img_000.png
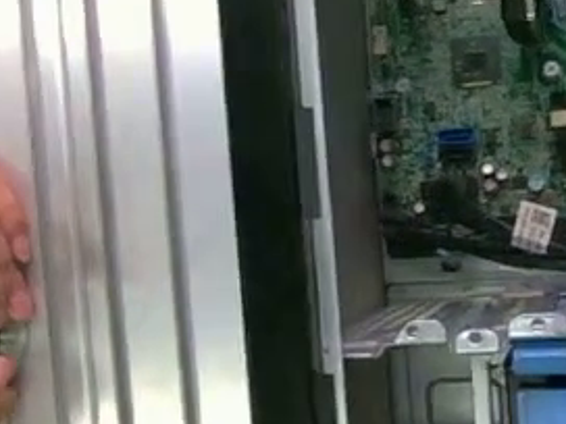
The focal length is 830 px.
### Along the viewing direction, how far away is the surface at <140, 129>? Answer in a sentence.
The surface at <140, 129> has a depth from the camera of 0.448 m.

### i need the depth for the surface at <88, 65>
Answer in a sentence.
Measured from the camera, the surface at <88, 65> is 0.458 m away.

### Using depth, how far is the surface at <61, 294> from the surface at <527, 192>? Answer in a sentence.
The segment joining the surface at <61, 294> and the surface at <527, 192> has a length of 0.259 m.

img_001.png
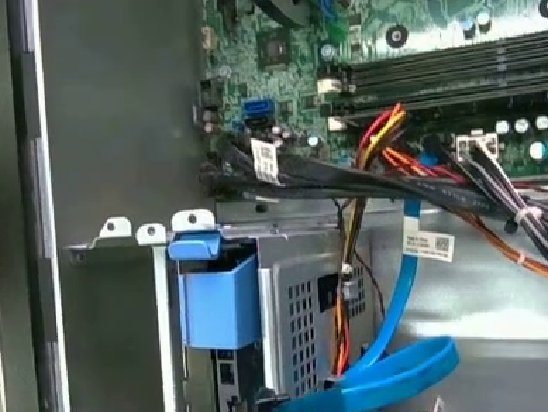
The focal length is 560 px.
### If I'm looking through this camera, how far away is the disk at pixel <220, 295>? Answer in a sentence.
The camera depth at the disk at pixel <220, 295> is 0.189 m.

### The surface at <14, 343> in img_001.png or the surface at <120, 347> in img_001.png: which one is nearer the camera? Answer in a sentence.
Comparing how far the surface at <14, 343> in img_001.png and the surface at <120, 347> in img_001.png are from the camera, the nearer is the surface at <14, 343> in img_001.png.

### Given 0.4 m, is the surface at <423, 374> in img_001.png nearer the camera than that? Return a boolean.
True

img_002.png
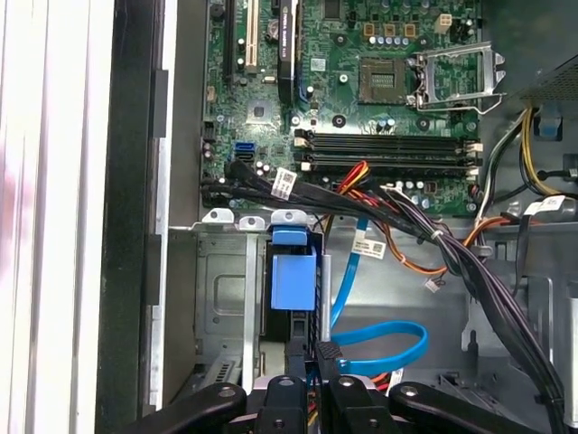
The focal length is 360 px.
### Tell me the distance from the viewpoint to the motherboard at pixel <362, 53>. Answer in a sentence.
Judging by eye, the motherboard at pixel <362, 53> is 0.319 m from the camera.

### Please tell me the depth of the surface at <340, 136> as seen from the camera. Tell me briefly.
The depth of the surface at <340, 136> is 0.312 m.

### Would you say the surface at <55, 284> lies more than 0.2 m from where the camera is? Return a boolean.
True

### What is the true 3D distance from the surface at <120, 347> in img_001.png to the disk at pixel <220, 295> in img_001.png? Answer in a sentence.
Between the surface at <120, 347> in img_001.png and the disk at pixel <220, 295> in img_001.png, the distance is 0.096 m.

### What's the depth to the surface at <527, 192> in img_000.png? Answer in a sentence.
The surface at <527, 192> in img_000.png lies at roughly 0.357 m from the camera.

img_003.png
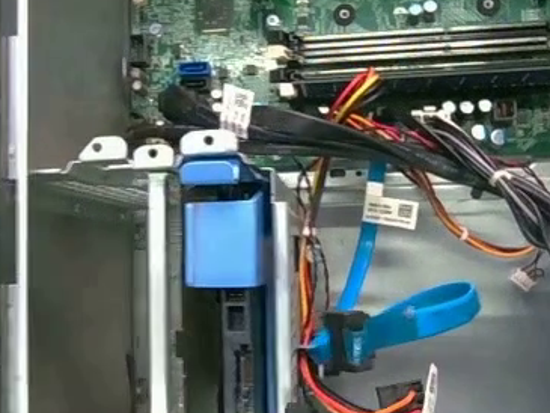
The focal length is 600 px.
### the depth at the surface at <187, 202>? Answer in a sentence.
Relative to the camera, the surface at <187, 202> sits at a depth of 0.184 m.

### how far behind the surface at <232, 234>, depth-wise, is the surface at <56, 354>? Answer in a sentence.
The camera's distance to the surface at <56, 354> is greater than its distance to the surface at <232, 234> by 0.044 m.

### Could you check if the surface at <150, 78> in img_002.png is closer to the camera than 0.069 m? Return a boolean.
False

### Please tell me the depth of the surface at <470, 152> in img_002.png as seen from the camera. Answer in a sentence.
The distance between the lens and the surface at <470, 152> in img_002.png is 0.304 m.

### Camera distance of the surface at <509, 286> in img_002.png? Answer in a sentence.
The surface at <509, 286> in img_002.png sits 0.243 m from the camera.

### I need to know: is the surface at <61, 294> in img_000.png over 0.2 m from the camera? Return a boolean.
True

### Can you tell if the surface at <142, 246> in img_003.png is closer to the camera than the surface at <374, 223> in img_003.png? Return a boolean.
False

